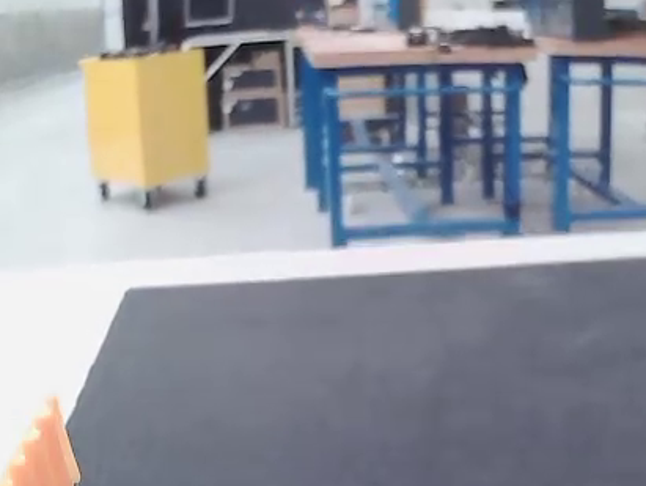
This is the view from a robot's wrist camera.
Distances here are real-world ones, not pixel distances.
Let me check the distance from the spot at (418, 214) to the spot at (544, 472). -> About 3.27 m.
i need the depth for the spot at (374, 189) -> About 4.60 m.
Estimate the extra distance from the camera to the spot at (642, 24) compared with the spot at (315, 386). -> About 2.60 m.
Estimate the camera's range to the spot at (321, 219). -> About 4.28 m.
